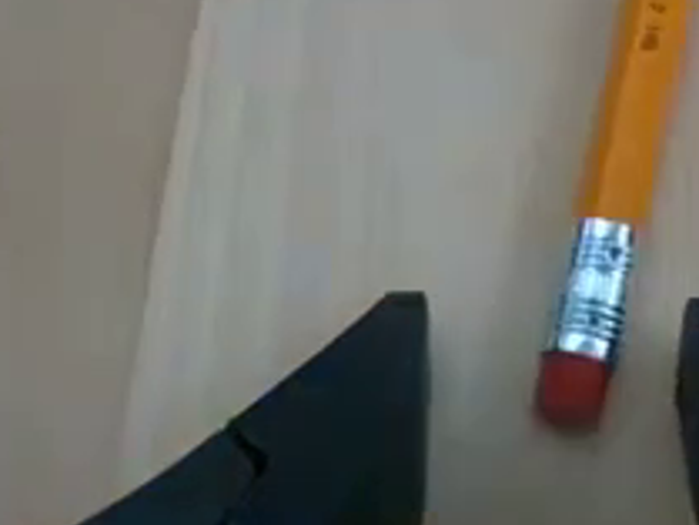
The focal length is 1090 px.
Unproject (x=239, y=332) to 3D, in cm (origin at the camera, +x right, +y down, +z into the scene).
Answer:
(-1.1, 0.7, 10.9)

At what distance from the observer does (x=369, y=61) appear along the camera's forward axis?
117 mm

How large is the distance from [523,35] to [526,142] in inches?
0.51

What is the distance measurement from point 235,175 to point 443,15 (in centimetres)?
2.9

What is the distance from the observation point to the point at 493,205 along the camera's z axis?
11.1cm

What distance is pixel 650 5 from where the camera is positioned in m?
0.116

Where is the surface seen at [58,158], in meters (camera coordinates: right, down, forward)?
(-0.030, -0.011, 0.116)

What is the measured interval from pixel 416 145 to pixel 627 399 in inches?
1.33

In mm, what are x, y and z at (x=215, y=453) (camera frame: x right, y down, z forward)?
(-8, 12, 73)

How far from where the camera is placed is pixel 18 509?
0.106 metres

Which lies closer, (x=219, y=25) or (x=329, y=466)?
(x=329, y=466)

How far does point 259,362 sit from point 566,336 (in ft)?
0.099

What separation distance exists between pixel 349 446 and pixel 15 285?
52 mm

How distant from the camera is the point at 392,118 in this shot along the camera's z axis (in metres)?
0.115

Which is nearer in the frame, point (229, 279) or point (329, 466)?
point (329, 466)

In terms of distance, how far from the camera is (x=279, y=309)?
11.0cm

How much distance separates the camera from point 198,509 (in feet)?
0.215

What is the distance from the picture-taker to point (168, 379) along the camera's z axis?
0.109 m

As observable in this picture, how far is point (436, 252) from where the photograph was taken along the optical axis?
0.110 m

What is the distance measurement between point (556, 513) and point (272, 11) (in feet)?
0.200

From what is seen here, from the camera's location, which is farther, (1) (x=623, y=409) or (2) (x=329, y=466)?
(1) (x=623, y=409)
